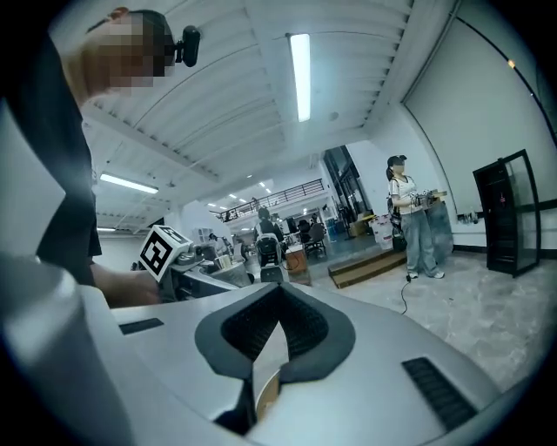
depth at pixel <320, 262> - 268.6 centimetres
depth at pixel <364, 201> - 442.4 centimetres
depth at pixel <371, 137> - 244.9 centimetres
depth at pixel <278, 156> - 281.8 centimetres
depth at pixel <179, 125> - 135.9 centimetres
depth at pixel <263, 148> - 259.2 centimetres
